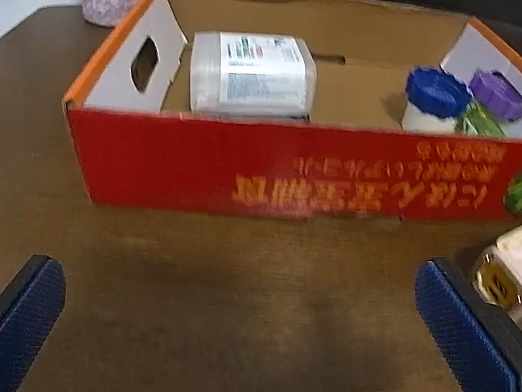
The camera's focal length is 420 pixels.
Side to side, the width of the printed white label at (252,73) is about 0.05m.
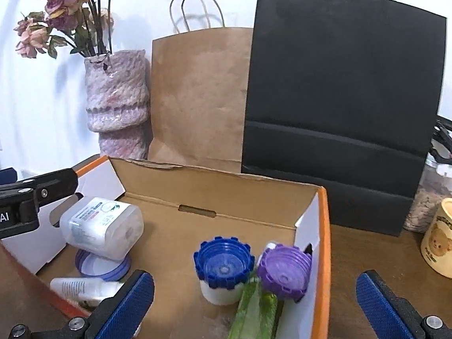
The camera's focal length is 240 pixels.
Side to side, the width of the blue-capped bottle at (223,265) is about 0.05m.
